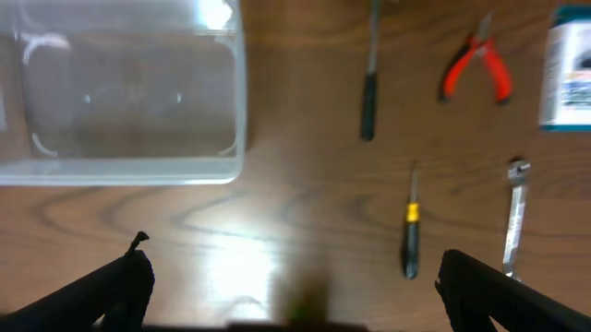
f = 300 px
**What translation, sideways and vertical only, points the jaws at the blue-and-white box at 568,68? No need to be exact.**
I'd say 317 millimeters right and 30 millimeters up.

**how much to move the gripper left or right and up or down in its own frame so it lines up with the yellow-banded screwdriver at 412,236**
The gripper should go 151 millimeters right and 170 millimeters down.

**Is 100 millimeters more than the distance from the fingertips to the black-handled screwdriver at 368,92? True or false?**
false

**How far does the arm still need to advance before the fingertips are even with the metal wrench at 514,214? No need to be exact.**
It's 255 millimeters.

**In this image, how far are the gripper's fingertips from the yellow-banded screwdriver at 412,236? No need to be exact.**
329 millimeters in a straight line.

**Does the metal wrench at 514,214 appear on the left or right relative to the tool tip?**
My answer: right.

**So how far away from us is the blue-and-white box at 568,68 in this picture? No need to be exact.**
Estimated at 344 millimeters.

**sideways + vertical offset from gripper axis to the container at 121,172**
To line the gripper up with the container at 121,172 in its own frame, it should move 229 millimeters left and 102 millimeters down.

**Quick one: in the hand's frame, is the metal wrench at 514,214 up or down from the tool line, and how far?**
The gripper's vertical error to the metal wrench at 514,214, expressed in its own frame, is 148 millimeters down.

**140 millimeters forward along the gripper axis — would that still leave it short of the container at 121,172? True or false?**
true

